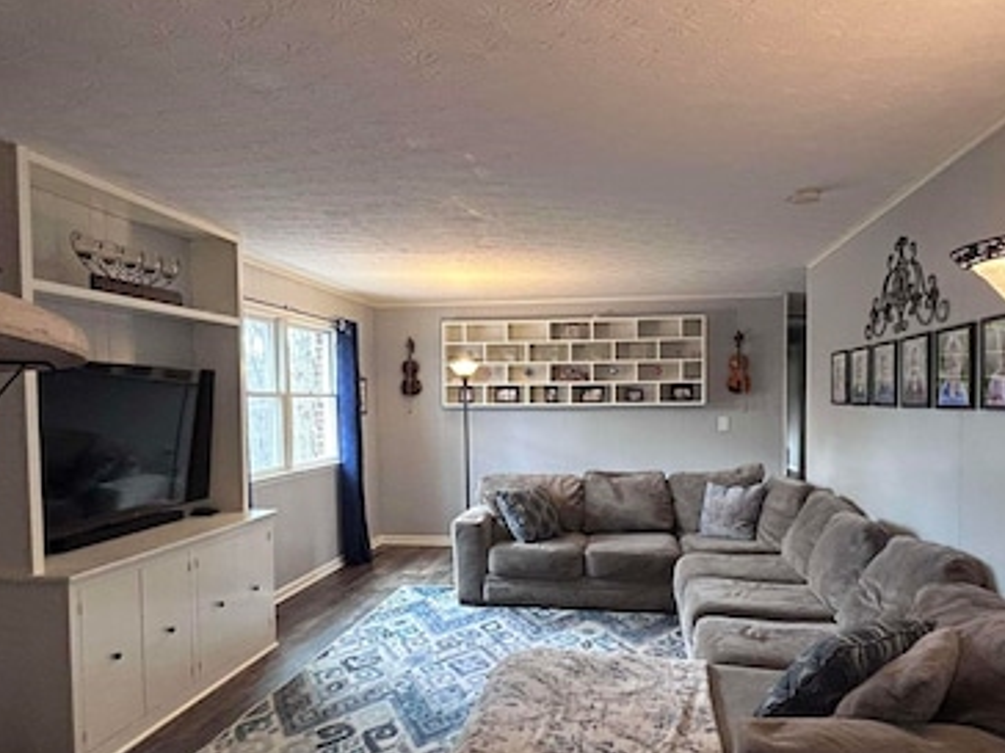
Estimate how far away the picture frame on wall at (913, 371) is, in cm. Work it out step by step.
Opposite edges: (914, 335), (914, 408)
Physical span ≈ 32.0 cm
Span in pixels = 408 - 335 = 73 px
Focal length ≈ 740 px
Depth = focal length * physical span / span in pixels = 740 * 32.0 / 73 = 324.4 cm
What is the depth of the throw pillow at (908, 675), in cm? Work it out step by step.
Opposite edges: (843, 719), (955, 629)
Physical span ≈ 35.7 cm
Span in pixels = sqrt((955 - 843)^2 + (719 - 629)^2) = 144 px
Depth = focal length * physical span / span in pixels = 740 * 35.7 / 144 = 183.5 cm
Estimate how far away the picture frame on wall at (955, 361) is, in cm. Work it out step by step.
Opposite edges: (954, 326), (954, 409)
Physical span ≈ 31.4 cm
Span in pixels = 409 - 326 = 83 px
Depth = focal length * physical span / span in pixels = 740 * 31.4 / 83 = 280.0 cm
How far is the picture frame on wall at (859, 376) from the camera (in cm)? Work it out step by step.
Opposite edges: (859, 346), (859, 405)
Physical span ≈ 32.6 cm
Span in pixels = 405 - 346 = 59 px
Depth = focal length * physical span / span in pixels = 740 * 32.6 / 59 = 408.9 cm
